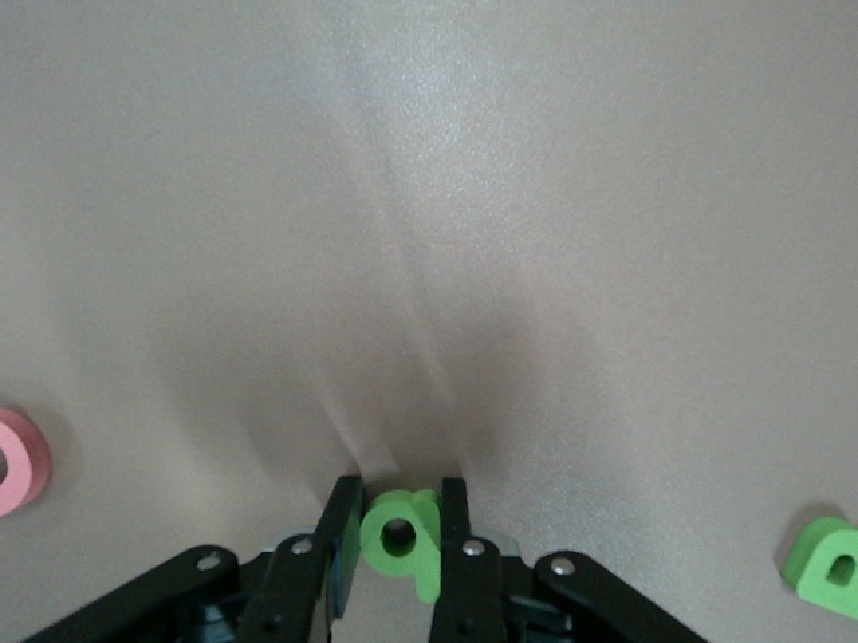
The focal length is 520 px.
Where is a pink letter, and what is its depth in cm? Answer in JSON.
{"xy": [16, 462], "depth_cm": 15.2}
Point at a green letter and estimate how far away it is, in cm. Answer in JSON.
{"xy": [404, 540], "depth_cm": 15.9}
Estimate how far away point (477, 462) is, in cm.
15.7
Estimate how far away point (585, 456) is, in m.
0.156
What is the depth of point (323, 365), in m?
0.154
